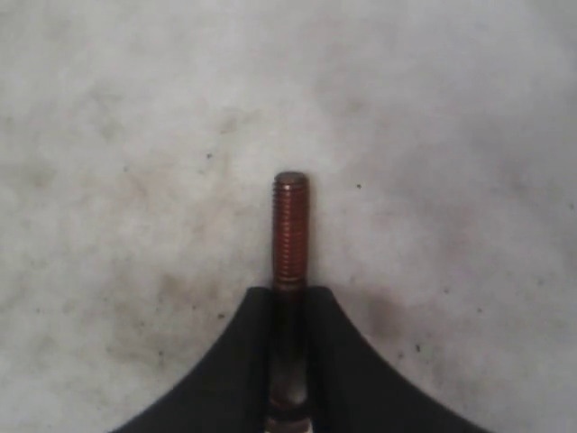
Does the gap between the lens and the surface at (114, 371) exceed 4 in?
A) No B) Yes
B)
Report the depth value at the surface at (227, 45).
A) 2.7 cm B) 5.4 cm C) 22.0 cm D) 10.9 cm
D)
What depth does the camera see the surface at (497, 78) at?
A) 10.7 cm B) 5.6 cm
A)
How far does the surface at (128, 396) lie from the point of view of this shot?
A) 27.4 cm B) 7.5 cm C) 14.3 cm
C)
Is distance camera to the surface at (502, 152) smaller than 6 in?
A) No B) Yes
B)
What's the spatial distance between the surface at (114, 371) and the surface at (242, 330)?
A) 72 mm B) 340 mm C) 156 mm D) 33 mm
A)
